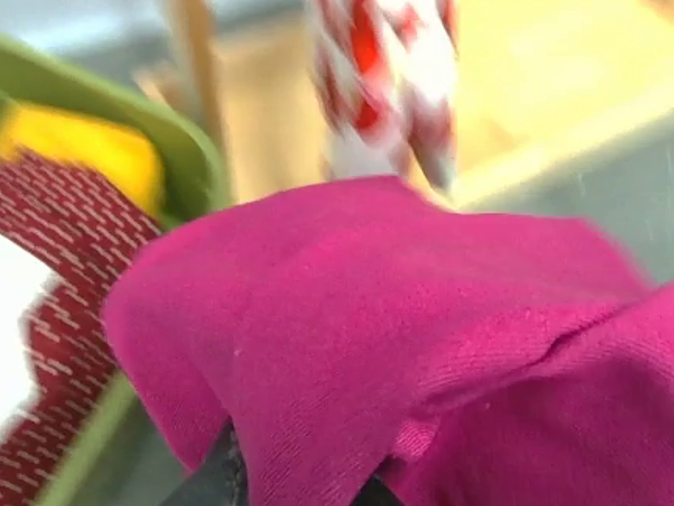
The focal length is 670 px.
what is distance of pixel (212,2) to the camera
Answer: 0.623 meters.
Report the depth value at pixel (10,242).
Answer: 0.356 meters.
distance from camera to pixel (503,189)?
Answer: 0.545 meters.
